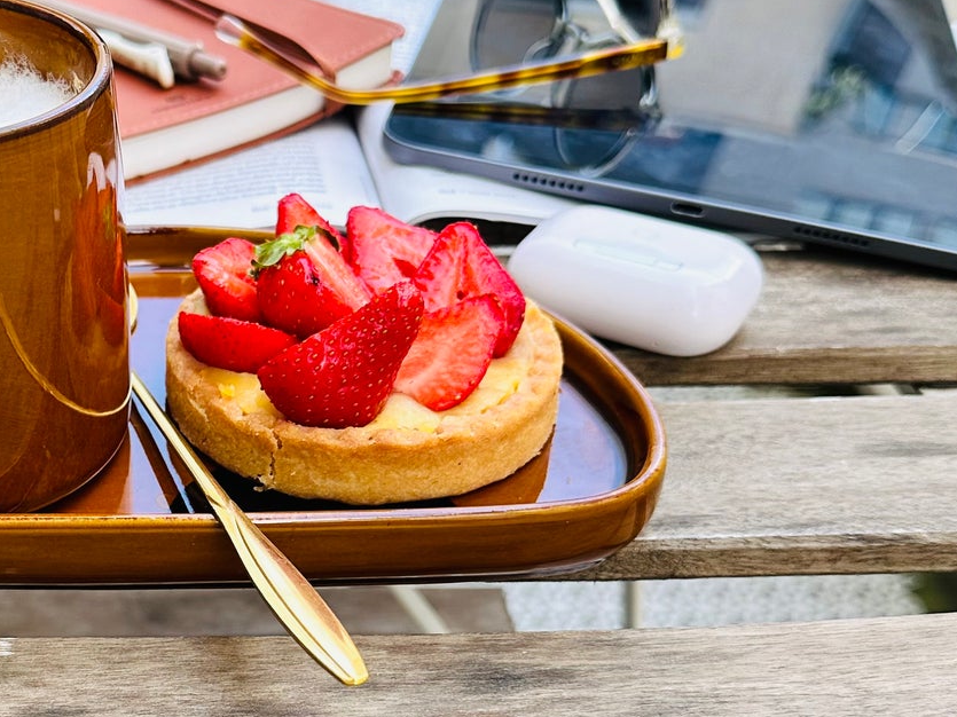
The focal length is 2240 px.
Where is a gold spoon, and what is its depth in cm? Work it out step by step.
Position in the image: (257, 550)
Edge pixels: (130, 284), (350, 682)
Size in the image = sqrt((350 - 130)^2 + (682 - 284)^2) = 455 px
Real size: about 8.3 cm
Distance from the camera = focal length * real size / size in the image = 2240 * 8.3 / 455 = 40.9 cm
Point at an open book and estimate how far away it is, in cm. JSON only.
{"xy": [344, 139], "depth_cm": 62.4}
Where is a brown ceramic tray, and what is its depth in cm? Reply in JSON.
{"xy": [163, 507], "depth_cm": 44.3}
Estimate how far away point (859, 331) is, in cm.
52.7
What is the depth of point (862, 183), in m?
0.571
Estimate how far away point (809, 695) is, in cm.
41.7
